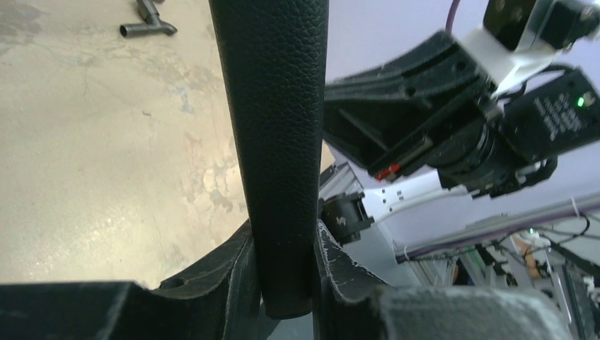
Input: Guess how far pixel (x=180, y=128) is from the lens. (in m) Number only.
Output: 0.516
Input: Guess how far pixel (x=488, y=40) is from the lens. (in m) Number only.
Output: 0.202
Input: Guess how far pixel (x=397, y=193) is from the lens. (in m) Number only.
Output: 0.531
